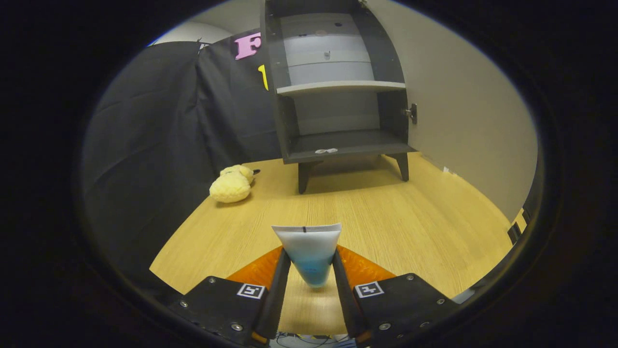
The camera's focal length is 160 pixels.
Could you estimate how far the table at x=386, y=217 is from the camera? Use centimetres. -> 30
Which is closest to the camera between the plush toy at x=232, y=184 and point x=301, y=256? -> point x=301, y=256
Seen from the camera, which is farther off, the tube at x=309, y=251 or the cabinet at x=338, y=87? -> cabinet
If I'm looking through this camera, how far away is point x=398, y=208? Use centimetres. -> 32
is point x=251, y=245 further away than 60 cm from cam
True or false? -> False
